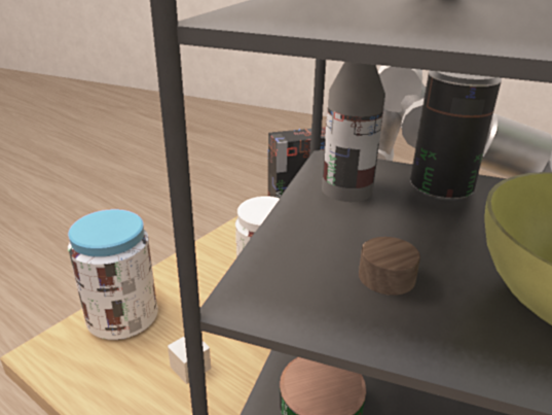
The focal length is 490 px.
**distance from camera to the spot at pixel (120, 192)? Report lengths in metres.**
about 2.250 meters

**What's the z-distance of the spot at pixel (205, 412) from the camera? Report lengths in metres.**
about 0.376 meters

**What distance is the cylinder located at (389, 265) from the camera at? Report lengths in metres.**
about 0.351 meters

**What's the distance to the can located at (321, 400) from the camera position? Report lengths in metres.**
about 0.464 meters

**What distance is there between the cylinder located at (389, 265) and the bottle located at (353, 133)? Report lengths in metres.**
about 0.145 meters

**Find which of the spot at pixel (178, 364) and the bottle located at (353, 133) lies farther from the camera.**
the spot at pixel (178, 364)

